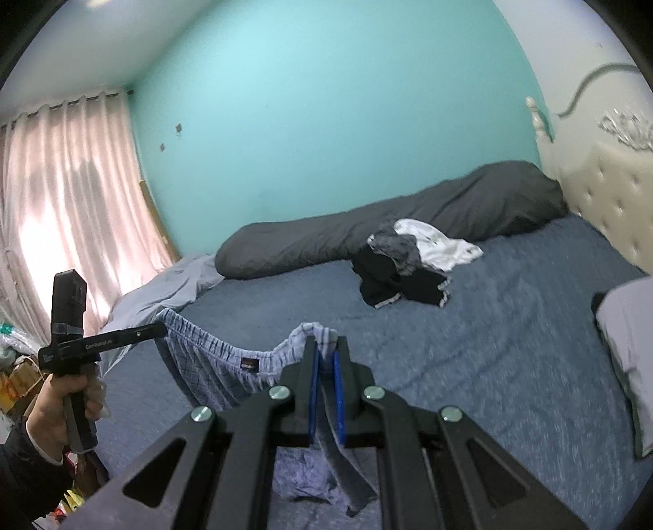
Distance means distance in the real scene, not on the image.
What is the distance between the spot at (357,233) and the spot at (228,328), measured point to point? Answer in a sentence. From the spot at (357,233) to the spot at (228,328) it is 656mm.
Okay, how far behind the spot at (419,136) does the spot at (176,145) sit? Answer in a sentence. The extra depth of the spot at (176,145) over the spot at (419,136) is 488mm.
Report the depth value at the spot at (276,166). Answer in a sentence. In camera coordinates, the spot at (276,166) has a depth of 1343mm.
